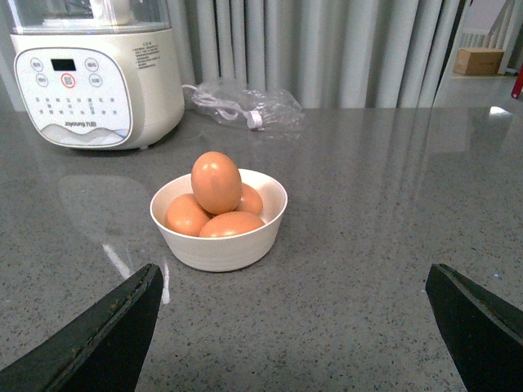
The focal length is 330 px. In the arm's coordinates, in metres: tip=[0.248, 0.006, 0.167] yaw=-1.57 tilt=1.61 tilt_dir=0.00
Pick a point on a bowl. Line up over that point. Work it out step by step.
Bowl: at (225, 253)
Going straight down, the gripper lands: below the picture
Error right in the picture ≈ -0.039 m
Error up in the picture ≈ 0.126 m
Picture right, in the arm's axes = (cos(yaw), sin(yaw)) = (cos(-1.57), sin(-1.57)) = (0.001, -1.000)
Picture up, in the arm's axes = (-sin(yaw), cos(yaw)) = (1.000, 0.001)
Move = error right × picture right + error up × picture up = -0.039 × (0.001, -1.000) + 0.126 × (1.000, 0.001) = (0.126, 0.039) m
Target = tip + move = (0.248, 0.006) + (0.126, 0.039) = (0.374, 0.045) m
Length of the move = √(0.126² + 0.039²) = 0.132 m
Lined up before the move (within 0.02 m)? 0.132 ≥ 0.02, so no
